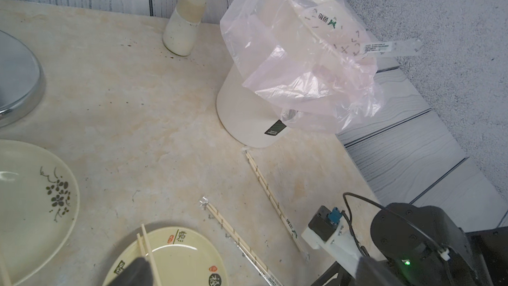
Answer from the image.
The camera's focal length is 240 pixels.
The in-plane displacement between the gripper axis and the small white bottle amounts to 132 mm to the left and 36 mm up.
The camera is separated from the small white bottle by 459 mm.
The left/right gap between the gripper fingers and the cream plate @ (30,185) measures 244 mm to the left.
The remaining forward travel before the fingers are even with the cream plate @ (30,185) is 147 mm.
